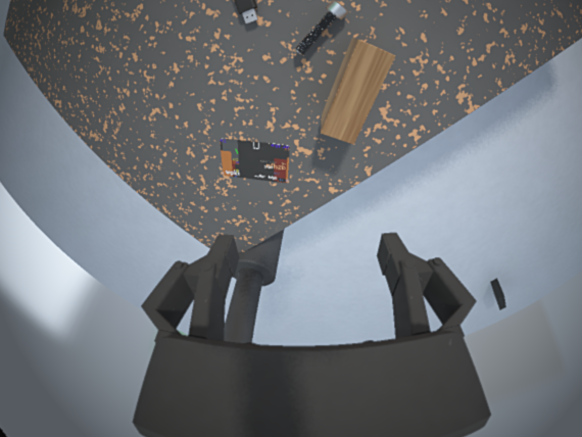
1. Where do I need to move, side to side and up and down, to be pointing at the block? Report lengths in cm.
Right by 4.0 centimeters and up by 6.6 centimeters
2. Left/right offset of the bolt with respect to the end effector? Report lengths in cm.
Right by 0.7 centimeters
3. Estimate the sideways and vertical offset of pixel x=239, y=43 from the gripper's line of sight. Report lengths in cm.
Left by 6.6 centimeters and up by 11.2 centimeters
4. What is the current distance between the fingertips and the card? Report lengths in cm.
About 18.9 centimeters
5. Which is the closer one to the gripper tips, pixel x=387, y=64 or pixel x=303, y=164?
Pixel x=387, y=64
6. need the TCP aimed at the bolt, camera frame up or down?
Up
